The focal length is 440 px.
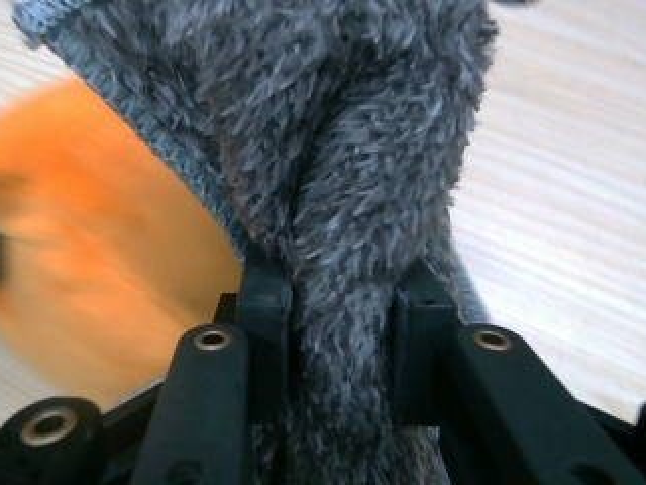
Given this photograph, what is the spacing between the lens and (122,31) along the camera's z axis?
0.073 metres

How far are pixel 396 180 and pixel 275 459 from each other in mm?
55

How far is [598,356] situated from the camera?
200mm

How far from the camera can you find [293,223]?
0.083 m

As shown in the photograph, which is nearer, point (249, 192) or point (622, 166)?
point (249, 192)

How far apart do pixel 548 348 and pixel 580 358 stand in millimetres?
14

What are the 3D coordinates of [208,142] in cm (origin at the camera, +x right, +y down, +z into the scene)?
(-2.2, -1.9, 8.3)

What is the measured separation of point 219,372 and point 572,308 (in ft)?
0.645

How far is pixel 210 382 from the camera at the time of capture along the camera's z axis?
0.059 meters

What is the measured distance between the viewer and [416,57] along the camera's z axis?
7.5 cm

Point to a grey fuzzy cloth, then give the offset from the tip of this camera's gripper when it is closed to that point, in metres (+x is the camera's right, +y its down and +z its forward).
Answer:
[346,152], offset (0.004, -0.022, -0.034)

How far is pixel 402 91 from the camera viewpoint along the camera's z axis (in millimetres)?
77

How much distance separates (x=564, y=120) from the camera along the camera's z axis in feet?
0.861

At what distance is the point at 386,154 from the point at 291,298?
31 millimetres

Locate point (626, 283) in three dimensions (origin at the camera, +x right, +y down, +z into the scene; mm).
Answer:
(143, 19, 218)

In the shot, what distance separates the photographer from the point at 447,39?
2.94 inches

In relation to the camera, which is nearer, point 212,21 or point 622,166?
point 212,21
